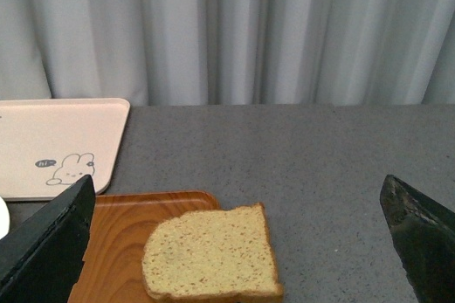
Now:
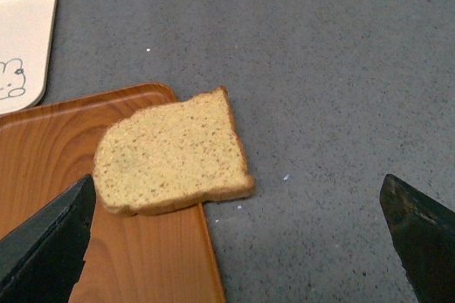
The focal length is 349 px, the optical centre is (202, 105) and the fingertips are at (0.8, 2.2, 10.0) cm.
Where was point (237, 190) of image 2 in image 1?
[267, 296]
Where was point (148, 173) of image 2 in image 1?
[190, 267]
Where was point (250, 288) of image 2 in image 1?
out of view
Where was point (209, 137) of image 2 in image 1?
[246, 244]
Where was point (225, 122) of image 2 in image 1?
[261, 234]
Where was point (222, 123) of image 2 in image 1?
[258, 234]
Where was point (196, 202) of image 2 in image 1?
[229, 302]
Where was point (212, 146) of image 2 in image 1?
[248, 252]
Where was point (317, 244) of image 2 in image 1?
out of view
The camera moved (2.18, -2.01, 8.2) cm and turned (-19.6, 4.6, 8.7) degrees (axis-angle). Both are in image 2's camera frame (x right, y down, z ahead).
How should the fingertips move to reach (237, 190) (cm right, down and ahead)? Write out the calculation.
Match in image 1: (267, 296)
Lens distortion: small
Corrected for the turn = (267, 296) rotated by (19.6, -4.6, -8.7) degrees = (249, 152)
Disparity in y = 152 - 190 = -38 px
Pixels from centre = 152 - 105 = 47 px
Depth = (focal length * move down - pixels from centre * move ahead) / disparity = (349 * (-2.01) - 47 * 8.2) / (-38) = (-701.49 - 385.4) / (-38) = -1086.89 / (-38) = 28.6 cm
Right of the camera = (x - centre x) * depth / focal length = (237 - 202) * 28.6 / 349 = 2.9 cm
Down from the camera = (y - centre y) * depth / focal length = (190 - 105) * 28.6 / 349 = 7.0 cm
Offset = (right, down, depth) - fingertips = (2.9, 7.0, 28.6) - (0.8, 2.2, 10.0) = (2.1, 4.8, 18.6) cm
Between the fingers? no
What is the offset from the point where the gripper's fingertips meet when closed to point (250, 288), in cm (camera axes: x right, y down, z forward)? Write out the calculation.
Match in image 1: out of view, so can't triangulate
Depth by eye: about 27.2 cm
Right of the camera = (x - centre x) * depth / focal length = (250 - 202) * 27.2 / 349 = 3.7 cm
Down from the camera = (y - centre y) * depth / focal length = (288 - 105) * 27.2 / 349 = 14.3 cm
Offset = (right, down, depth) - fingertips = (3.7, 14.3, 27.2) - (0.8, 2.2, 10.0) = (2.9, 12.1, 17.2) cm
Between the fingers? no
